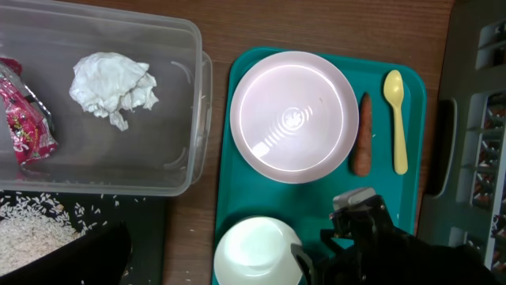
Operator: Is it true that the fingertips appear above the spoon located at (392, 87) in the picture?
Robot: No
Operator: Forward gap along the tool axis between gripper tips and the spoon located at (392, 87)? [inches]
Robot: 12.4 in
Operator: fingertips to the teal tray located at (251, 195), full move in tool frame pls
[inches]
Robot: Left: 0.1 in, down: 6.4 in, forward: 9.2 in
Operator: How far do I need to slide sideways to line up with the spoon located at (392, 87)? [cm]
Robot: Right: 21.1 cm
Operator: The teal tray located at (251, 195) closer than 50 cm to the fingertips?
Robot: Yes
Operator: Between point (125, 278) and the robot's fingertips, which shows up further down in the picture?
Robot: Point (125, 278)
